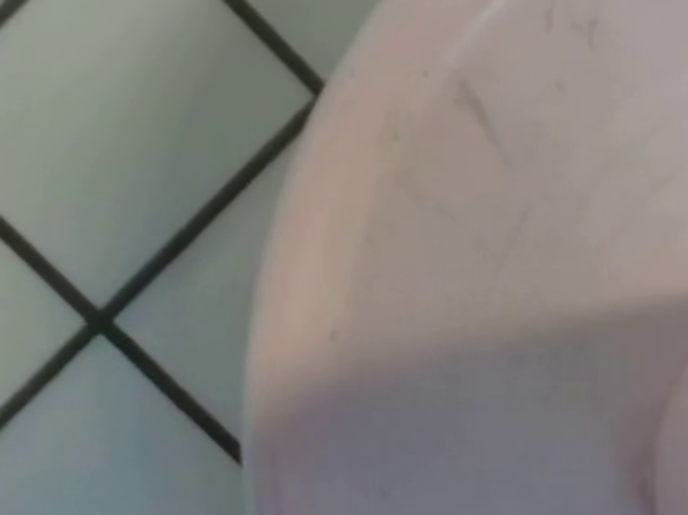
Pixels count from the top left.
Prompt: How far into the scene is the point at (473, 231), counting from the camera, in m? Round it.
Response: About 0.18 metres

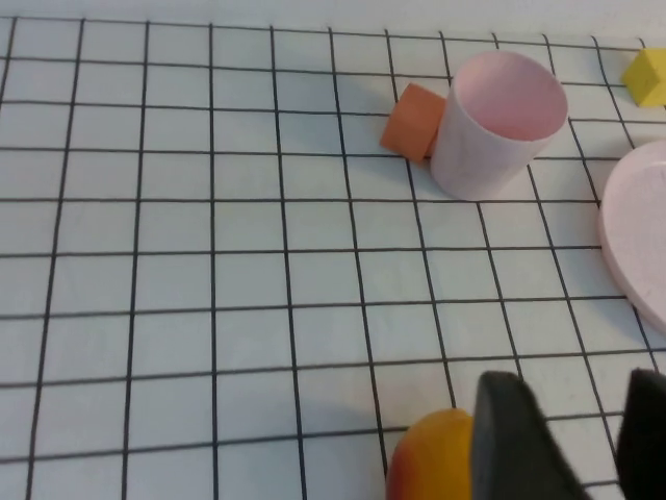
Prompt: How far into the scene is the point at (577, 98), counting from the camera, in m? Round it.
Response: About 0.54 metres

